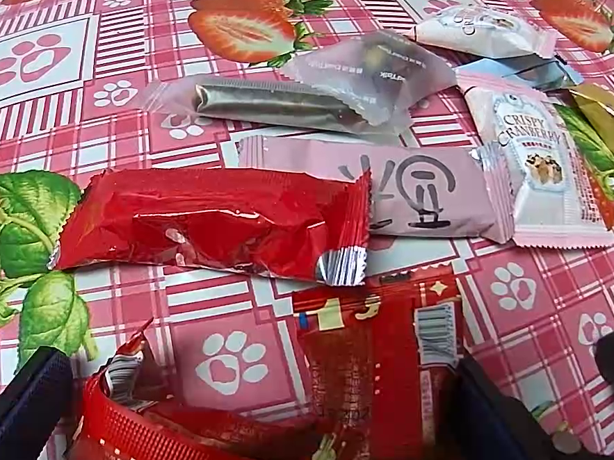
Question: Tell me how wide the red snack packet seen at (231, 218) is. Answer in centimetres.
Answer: 2.8

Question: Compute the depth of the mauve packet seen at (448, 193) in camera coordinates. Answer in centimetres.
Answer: 12.8

